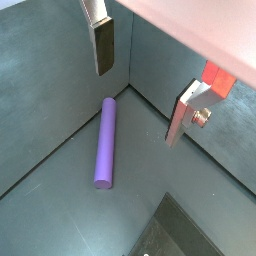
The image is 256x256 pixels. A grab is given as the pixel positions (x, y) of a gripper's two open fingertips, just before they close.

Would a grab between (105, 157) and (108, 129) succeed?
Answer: No

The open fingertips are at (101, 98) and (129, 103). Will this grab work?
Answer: No

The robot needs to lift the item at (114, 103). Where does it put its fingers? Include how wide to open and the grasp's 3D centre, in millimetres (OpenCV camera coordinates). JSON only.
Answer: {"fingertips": [[94, 142], [119, 142]], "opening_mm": 53, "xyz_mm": [-37, 21, 331]}

